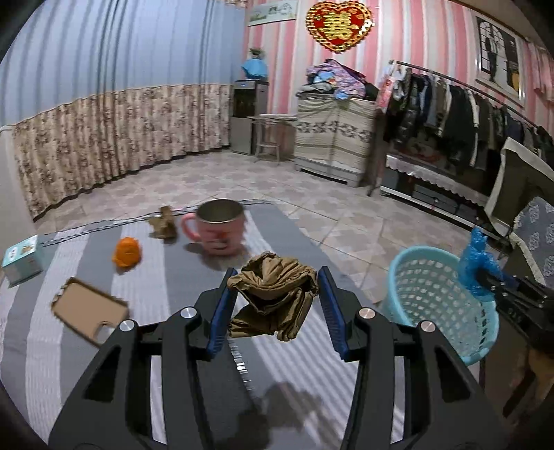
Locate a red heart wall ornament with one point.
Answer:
(338, 24)

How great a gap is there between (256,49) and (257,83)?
0.588m

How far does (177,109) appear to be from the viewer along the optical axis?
83.61 inches

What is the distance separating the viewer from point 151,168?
215.8 centimetres

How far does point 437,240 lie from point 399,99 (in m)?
1.219

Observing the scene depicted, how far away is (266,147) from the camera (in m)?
2.608

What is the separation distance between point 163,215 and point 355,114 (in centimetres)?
190.8

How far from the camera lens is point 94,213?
124.0cm

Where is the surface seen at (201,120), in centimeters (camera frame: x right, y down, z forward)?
(-98.4, -130.1, 244.9)

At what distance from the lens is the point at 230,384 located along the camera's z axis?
0.487ft

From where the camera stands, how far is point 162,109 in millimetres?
1974

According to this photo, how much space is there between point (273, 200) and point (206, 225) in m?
1.342

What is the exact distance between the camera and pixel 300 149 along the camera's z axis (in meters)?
2.161

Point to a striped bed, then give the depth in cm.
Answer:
(284,350), 20.0 cm

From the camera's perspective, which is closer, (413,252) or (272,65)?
(413,252)

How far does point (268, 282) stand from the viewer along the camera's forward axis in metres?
0.102

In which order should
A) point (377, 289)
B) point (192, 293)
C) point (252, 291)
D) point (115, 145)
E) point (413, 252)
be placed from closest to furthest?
point (252, 291)
point (192, 293)
point (413, 252)
point (377, 289)
point (115, 145)

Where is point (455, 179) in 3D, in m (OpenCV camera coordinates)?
(1.689, -0.382, 1.472)

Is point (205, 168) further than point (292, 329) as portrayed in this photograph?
Yes
